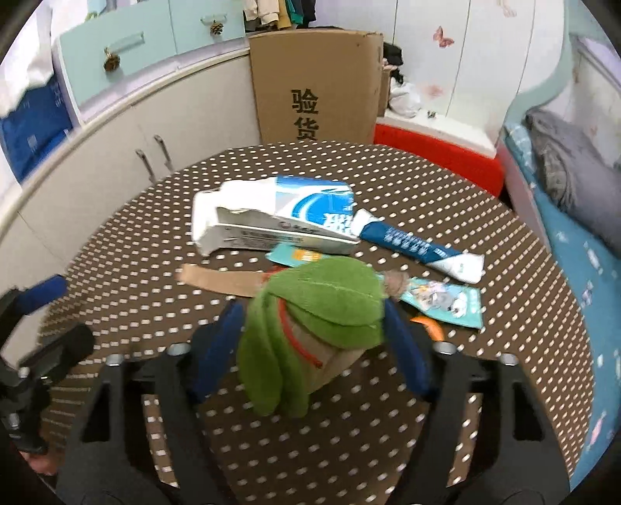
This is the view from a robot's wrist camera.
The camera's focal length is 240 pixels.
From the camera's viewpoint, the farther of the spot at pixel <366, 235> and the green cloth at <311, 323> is the spot at pixel <366, 235>.
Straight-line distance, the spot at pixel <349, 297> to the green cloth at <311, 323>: 2 cm.
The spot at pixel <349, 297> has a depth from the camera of 10 cm.
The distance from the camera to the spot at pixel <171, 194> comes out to 22 cm.
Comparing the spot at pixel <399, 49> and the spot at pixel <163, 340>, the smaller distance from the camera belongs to the spot at pixel <163, 340>.
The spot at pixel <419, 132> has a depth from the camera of 104 cm.
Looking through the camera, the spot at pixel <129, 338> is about 12 cm away.
